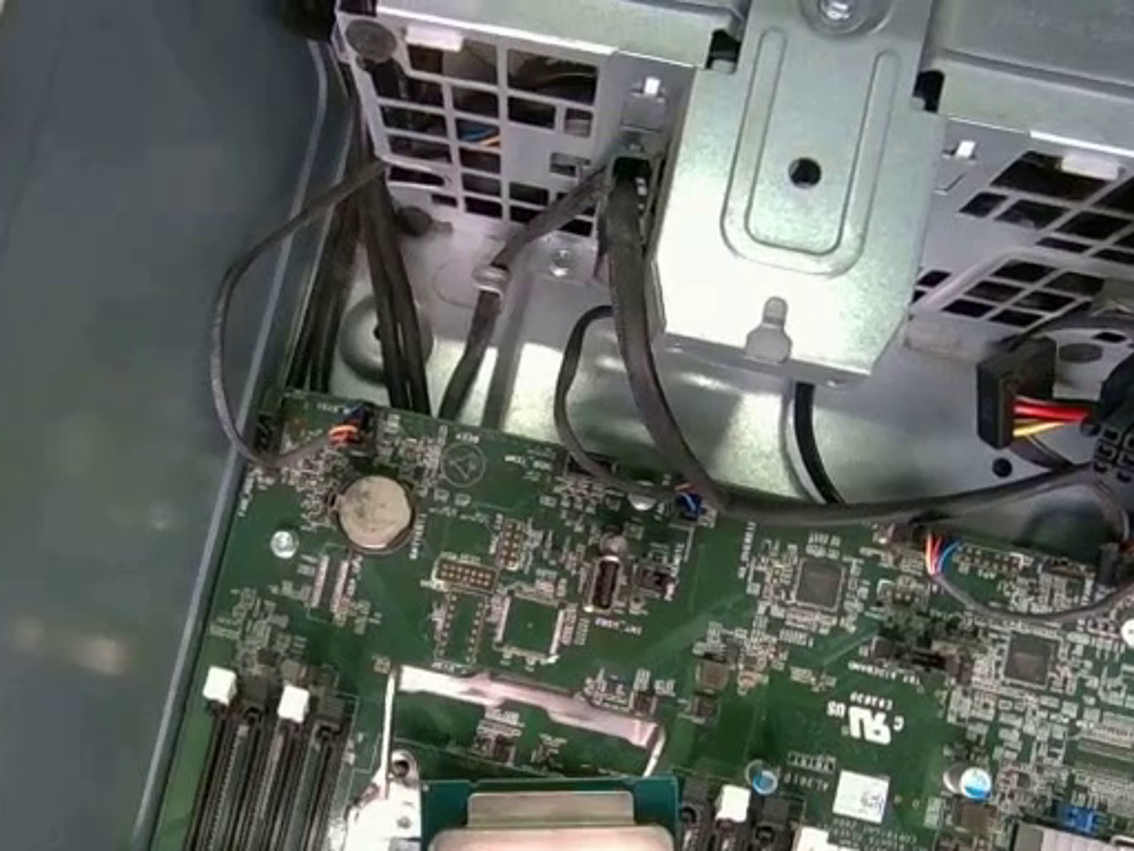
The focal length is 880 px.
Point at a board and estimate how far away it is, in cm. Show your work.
Location: (718, 652)
Edges: (215, 592), (1099, 835)
Apparent size = sqrt((1099 - 215)^2 + (835 - 592)^2) = 917 px
Real size: about 24.6 cm
Depth = focal length * real size / apparent size = 880 * 24.6 / 917 = 23.6 cm
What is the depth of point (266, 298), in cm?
24.1
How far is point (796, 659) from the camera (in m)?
0.238
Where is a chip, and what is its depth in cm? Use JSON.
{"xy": [820, 577], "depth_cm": 23.9}
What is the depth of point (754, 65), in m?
0.163
